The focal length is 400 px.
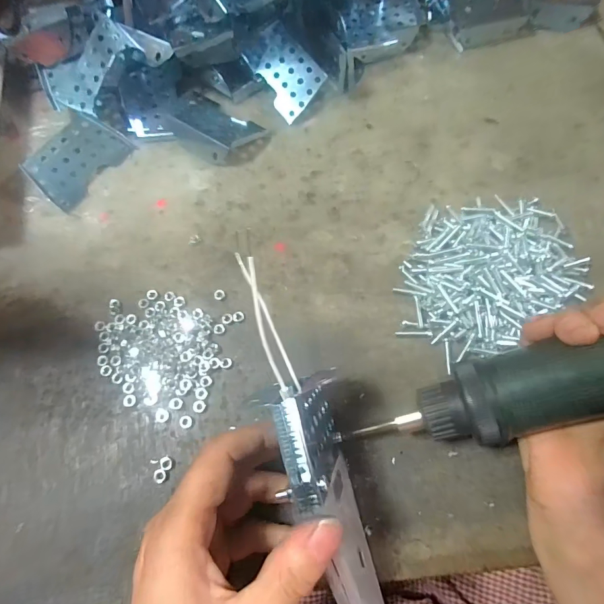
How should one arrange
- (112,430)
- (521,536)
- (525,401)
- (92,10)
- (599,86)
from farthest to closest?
(599,86)
(92,10)
(112,430)
(521,536)
(525,401)

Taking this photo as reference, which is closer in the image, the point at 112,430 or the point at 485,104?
the point at 112,430

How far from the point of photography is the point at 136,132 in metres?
0.307

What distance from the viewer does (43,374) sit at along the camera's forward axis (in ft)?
0.821

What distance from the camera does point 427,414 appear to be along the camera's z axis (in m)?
0.202

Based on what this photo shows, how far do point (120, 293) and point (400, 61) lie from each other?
29.1 cm

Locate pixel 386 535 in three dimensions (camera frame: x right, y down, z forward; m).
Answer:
(0.046, 0.127, 0.217)

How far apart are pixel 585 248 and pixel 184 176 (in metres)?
0.290

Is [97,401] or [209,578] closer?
[209,578]

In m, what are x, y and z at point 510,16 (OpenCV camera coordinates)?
(0.173, -0.236, 0.331)

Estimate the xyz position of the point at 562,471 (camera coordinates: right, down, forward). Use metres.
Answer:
(0.119, 0.077, 0.182)

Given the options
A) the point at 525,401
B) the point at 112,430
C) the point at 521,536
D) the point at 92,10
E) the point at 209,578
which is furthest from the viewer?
the point at 92,10

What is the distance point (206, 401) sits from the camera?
9.55 inches

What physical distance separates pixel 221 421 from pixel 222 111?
23.7 centimetres

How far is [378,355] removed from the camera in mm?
251

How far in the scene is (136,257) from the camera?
28.2 centimetres

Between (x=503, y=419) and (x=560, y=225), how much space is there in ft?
0.527

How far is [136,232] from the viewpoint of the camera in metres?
0.288

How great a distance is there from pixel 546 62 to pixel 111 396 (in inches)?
16.75

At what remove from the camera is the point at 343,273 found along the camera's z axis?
0.271m

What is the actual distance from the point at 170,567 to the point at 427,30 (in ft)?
1.357

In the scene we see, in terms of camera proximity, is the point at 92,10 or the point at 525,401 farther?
the point at 92,10

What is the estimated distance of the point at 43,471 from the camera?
0.232 m
